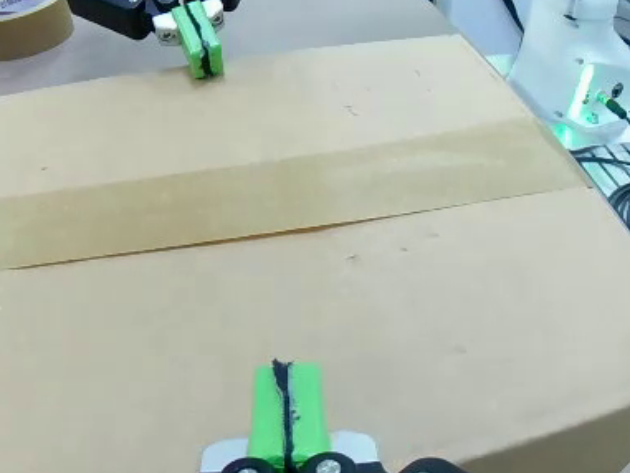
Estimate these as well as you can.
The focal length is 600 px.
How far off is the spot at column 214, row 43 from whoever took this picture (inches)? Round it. 12 inches
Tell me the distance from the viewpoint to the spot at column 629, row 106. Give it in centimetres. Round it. 73 centimetres
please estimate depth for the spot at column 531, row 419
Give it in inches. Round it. 7 inches
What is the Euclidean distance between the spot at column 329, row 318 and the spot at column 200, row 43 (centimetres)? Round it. 18 centimetres
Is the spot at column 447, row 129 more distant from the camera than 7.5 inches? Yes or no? Yes
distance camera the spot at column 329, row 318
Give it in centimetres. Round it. 19 centimetres
